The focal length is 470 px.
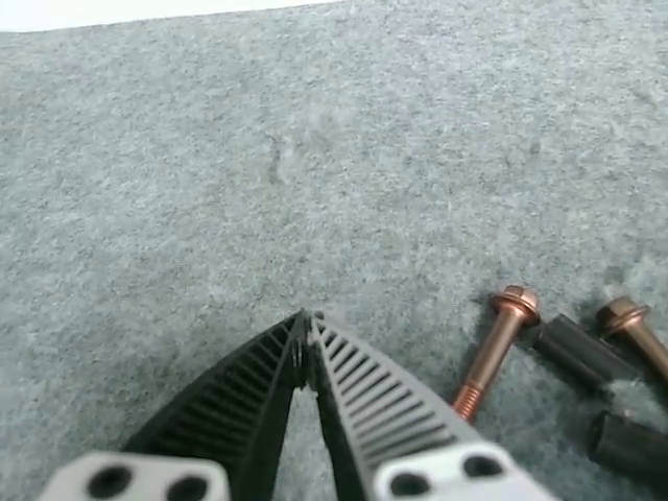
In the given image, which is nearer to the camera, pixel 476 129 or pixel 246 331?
pixel 246 331

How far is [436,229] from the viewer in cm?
23.2

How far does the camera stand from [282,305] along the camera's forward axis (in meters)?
0.22

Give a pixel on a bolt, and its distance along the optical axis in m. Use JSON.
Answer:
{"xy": [497, 351], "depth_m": 0.181}

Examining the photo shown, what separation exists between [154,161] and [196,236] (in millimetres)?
77

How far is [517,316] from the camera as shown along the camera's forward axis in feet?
0.61

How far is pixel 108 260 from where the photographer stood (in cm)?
25.0

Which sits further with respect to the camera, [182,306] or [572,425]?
[182,306]

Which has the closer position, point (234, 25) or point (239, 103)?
point (239, 103)

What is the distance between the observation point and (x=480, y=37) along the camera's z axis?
0.33 metres

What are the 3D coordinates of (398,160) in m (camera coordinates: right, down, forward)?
(0.037, -0.053, 0.267)

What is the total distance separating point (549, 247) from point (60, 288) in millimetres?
242

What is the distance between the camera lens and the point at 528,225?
226 millimetres

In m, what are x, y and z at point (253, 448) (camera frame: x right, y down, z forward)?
(-0.014, 0.034, 0.083)

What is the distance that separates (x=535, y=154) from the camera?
25.5cm

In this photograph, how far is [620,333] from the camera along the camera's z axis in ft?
0.59

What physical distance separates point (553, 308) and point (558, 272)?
0.02 m

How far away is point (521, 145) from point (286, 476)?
0.21m
